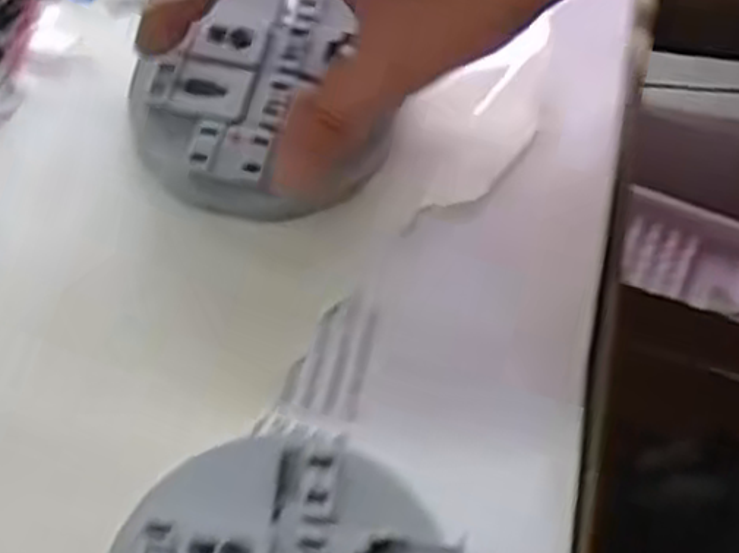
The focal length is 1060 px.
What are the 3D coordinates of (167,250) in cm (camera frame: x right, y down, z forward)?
(-7.2, -0.9, 37.3)

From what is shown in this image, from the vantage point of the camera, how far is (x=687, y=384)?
2.759ft

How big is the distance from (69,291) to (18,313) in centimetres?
1.9

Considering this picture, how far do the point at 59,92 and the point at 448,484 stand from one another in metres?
0.215

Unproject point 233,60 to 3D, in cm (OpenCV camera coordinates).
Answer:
(-5.1, -8.0, 38.6)

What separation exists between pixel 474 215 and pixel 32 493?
0.573 feet

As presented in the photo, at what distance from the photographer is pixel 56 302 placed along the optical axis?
1.206 ft

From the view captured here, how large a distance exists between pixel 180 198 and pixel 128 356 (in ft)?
0.206

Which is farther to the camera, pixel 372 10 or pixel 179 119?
pixel 179 119

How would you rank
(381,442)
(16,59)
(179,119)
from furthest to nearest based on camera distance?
(16,59)
(179,119)
(381,442)

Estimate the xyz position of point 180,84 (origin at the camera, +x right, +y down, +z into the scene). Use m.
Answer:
(-0.070, -0.071, 0.383)

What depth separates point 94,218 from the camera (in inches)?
15.00

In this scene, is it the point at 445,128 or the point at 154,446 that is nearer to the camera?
the point at 154,446

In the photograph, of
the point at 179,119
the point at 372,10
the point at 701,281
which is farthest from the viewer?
the point at 701,281

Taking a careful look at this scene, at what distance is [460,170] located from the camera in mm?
385

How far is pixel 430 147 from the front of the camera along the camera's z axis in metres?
0.394

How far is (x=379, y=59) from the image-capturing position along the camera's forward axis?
0.314 meters

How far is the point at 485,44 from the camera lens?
0.312 m

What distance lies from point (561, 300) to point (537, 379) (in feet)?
0.092

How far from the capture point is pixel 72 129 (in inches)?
15.75

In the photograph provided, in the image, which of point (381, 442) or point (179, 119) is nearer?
point (381, 442)

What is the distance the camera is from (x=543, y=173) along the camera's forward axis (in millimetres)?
380

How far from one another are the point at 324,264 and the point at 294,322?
0.078 ft
